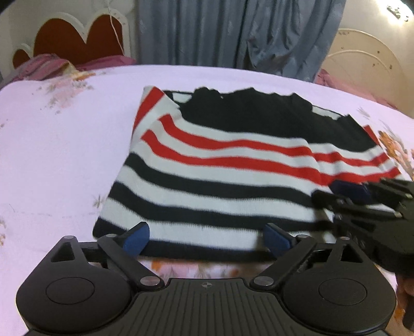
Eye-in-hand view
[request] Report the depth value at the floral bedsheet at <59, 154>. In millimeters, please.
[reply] 222 millimeters
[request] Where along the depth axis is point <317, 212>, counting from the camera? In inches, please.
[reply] 6.8 inches
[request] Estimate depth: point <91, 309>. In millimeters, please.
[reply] 41 millimeters
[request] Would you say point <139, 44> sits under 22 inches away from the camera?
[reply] No
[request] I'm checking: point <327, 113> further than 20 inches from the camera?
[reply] No
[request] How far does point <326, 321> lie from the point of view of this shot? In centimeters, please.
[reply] 3.6 centimeters
